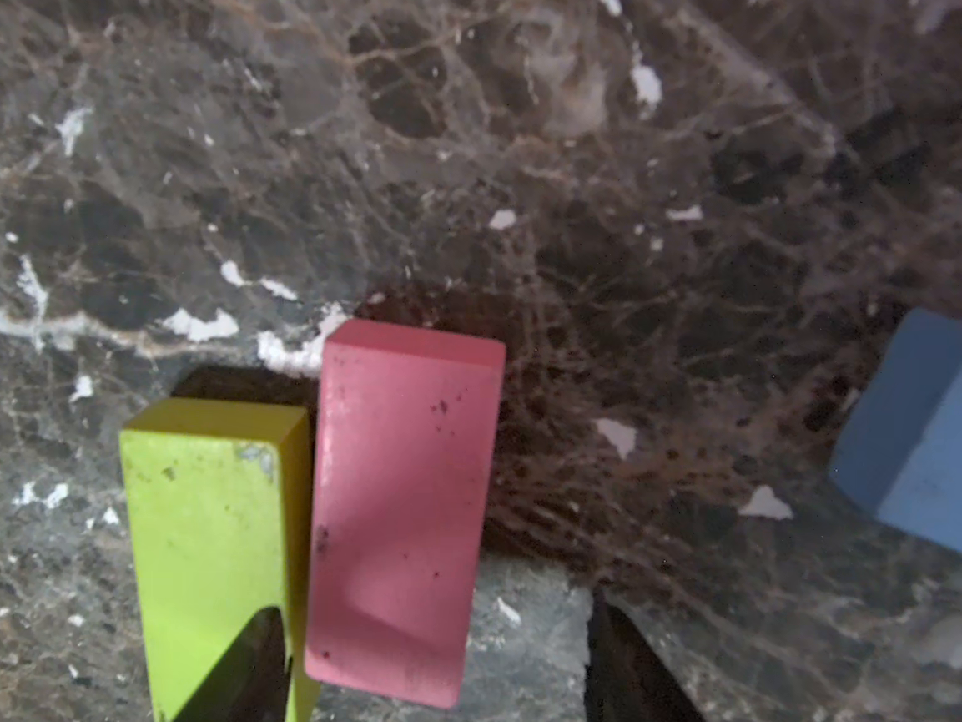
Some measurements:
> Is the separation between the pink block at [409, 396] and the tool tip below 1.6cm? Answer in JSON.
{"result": false}
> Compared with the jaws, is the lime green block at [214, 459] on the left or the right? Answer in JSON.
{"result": "left"}
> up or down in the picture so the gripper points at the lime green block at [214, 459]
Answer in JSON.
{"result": "up"}
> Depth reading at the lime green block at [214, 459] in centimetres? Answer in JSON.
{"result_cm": 9.5}
